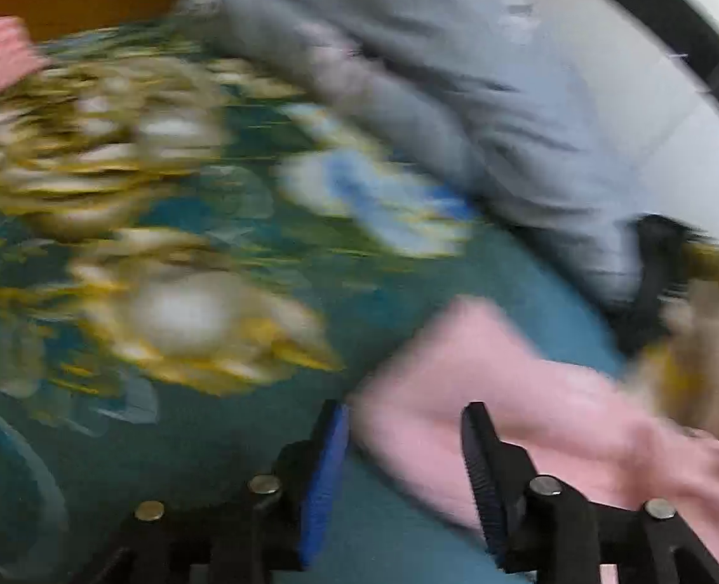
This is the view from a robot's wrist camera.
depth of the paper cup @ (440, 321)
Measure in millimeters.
no paper cup visible
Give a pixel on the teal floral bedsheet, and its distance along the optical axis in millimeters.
(140, 254), 170 mm
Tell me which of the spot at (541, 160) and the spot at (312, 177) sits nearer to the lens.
spot at (312, 177)
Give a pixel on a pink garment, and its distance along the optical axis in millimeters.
(552, 432), 177 mm
